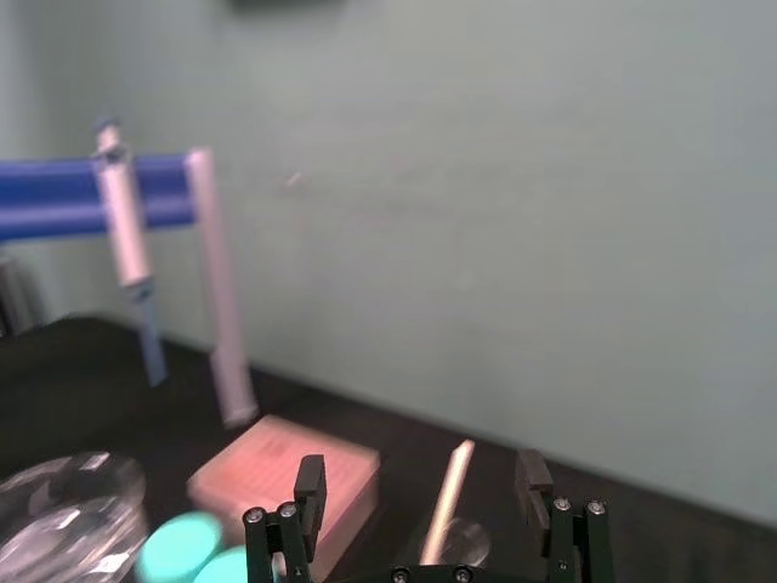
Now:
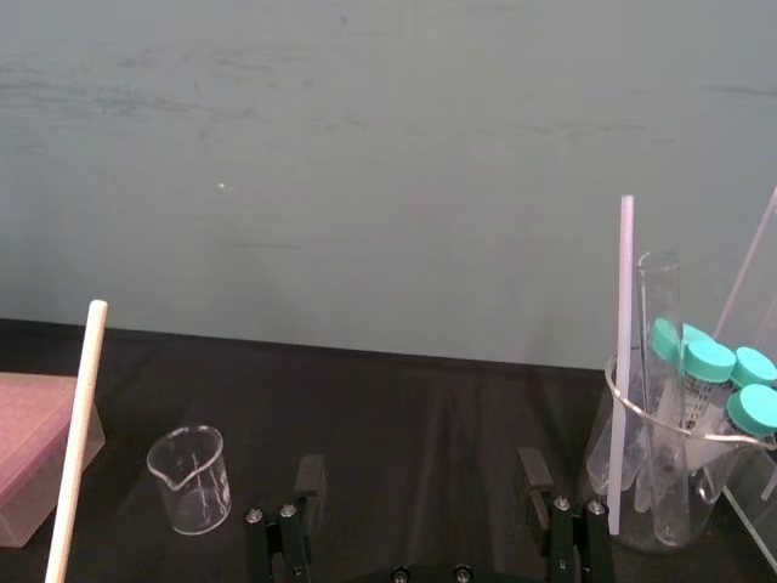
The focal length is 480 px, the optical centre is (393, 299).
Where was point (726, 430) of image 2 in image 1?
out of view
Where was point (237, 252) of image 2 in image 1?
[466, 337]
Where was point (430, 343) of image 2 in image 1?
[652, 460]
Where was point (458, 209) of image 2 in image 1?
[704, 328]
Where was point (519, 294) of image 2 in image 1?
[774, 430]
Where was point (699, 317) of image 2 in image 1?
out of view
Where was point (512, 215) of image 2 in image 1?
out of view
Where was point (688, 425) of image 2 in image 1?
out of view
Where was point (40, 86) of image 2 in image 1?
[338, 192]
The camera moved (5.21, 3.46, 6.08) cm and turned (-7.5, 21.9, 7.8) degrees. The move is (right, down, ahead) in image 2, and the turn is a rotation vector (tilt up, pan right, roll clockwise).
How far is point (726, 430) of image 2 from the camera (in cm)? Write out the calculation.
In image 1: out of view, so can't triangulate
Depth ≈ 23.1 cm
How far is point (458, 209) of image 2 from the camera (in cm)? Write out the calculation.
In image 1: (704, 328)
Lens distortion: small
Corrected for the turn = (704, 328) rotated by (7.5, -21.9, -7.8) degrees = (485, 240)
Shift in y = 240 - 209 = 31 px
Pixels from centre = 240 - 299 = -59 px
Depth = (focal length · move down - pixels from centre · move ahead) / shift = (480 · 3.46 - (-59) · 6.08) / 31 = (1660.8 - (-358.72)) / 31 = 2019.52 / 31 = 65.1 cm
